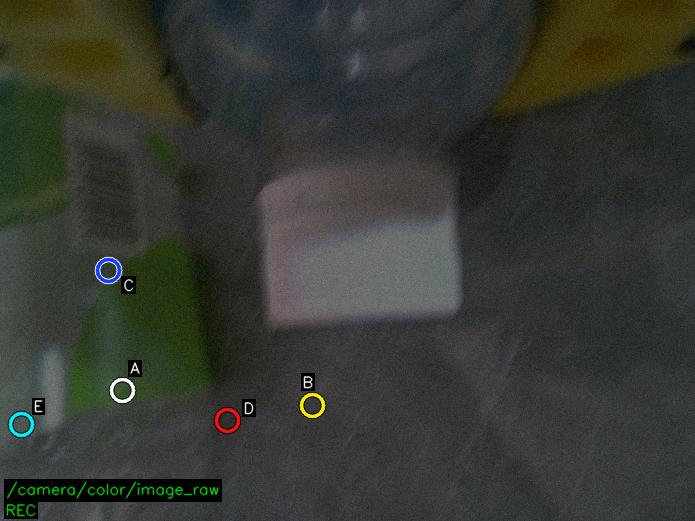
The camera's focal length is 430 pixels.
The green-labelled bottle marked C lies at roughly 9 cm from the camera.
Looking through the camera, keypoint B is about 10 cm away.
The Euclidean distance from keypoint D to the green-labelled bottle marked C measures 5 cm.
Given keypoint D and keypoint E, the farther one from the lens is keypoint D.
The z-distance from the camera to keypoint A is 9 cm.
